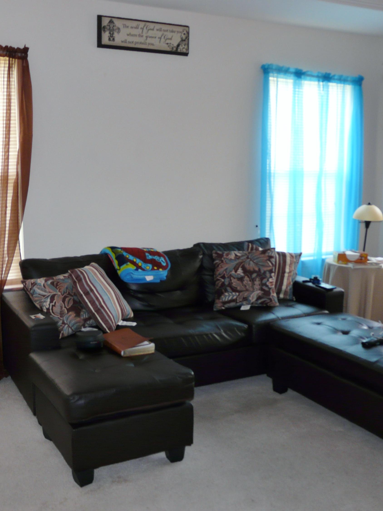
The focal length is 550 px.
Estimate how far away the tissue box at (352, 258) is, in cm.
417.1
